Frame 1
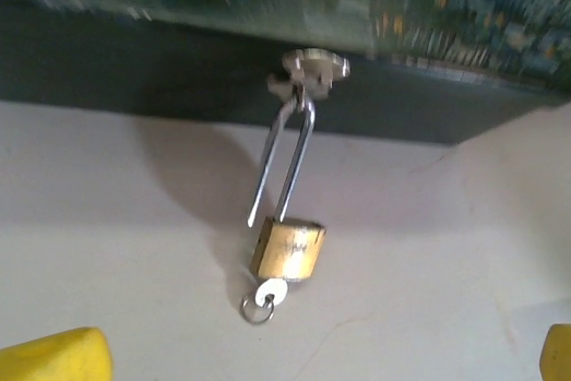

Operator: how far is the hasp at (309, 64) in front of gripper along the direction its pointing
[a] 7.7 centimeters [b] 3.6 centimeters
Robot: [a] 7.7 centimeters
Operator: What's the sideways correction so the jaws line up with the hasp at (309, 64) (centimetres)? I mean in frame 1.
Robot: left 0.5 centimeters
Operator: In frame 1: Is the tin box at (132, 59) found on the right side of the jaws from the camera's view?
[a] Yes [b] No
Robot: [b] No
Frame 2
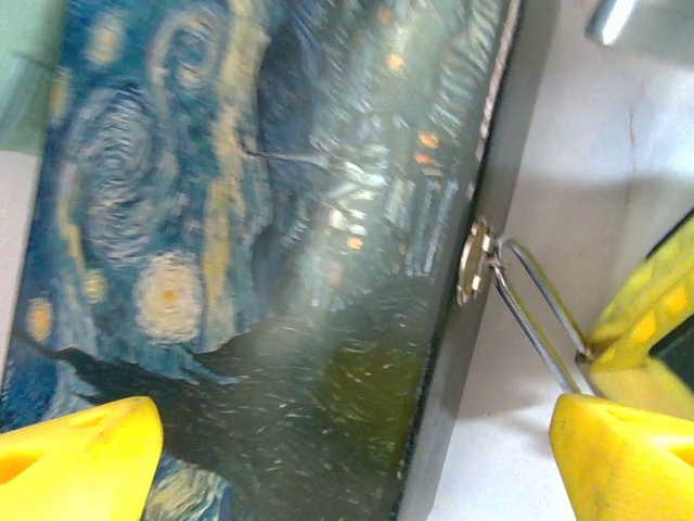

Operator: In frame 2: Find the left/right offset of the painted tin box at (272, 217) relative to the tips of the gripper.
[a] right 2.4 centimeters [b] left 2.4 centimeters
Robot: [b] left 2.4 centimeters
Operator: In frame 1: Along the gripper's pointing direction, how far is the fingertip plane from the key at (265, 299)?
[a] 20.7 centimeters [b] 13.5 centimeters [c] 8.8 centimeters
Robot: [c] 8.8 centimeters
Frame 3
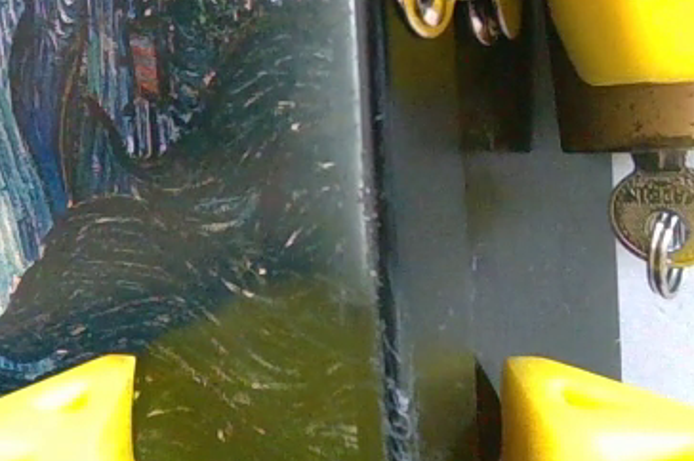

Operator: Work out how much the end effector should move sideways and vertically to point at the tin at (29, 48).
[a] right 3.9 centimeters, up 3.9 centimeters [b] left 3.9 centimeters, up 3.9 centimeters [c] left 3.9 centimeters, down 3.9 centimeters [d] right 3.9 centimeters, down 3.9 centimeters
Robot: [b] left 3.9 centimeters, up 3.9 centimeters
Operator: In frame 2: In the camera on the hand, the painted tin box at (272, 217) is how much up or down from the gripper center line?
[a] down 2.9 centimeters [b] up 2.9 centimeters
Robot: [b] up 2.9 centimeters
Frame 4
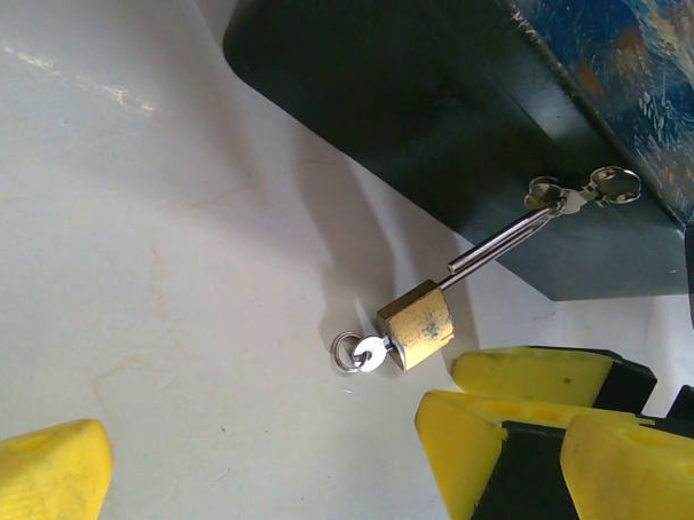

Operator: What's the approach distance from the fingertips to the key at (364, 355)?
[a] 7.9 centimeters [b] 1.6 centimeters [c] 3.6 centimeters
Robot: [a] 7.9 centimeters
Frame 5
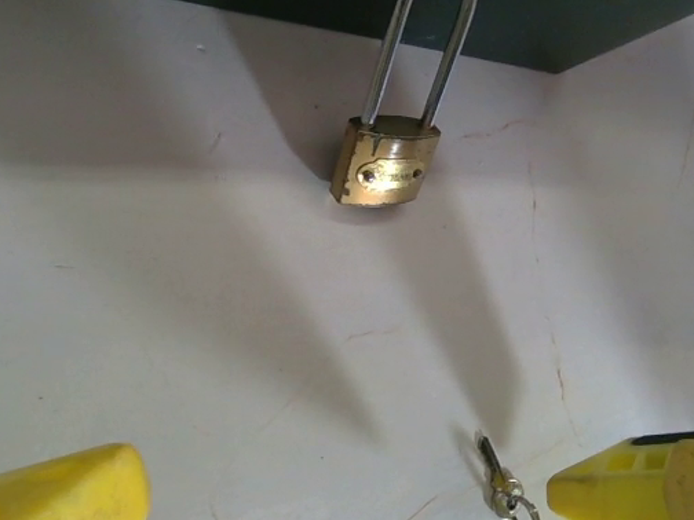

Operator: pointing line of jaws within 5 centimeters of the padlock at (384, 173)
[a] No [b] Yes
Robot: [b] Yes
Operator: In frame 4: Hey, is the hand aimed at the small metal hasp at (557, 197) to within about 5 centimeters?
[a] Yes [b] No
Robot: [b] No
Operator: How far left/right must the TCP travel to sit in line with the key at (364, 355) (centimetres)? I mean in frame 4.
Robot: right 1.2 centimeters
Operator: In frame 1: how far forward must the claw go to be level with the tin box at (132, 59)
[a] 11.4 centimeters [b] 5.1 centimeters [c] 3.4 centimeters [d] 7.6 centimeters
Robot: [d] 7.6 centimeters
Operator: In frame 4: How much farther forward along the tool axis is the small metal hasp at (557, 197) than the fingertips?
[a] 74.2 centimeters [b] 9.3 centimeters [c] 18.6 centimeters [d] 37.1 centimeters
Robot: [b] 9.3 centimeters
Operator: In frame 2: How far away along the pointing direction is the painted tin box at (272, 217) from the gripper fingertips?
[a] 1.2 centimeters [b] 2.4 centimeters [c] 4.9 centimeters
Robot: [c] 4.9 centimeters
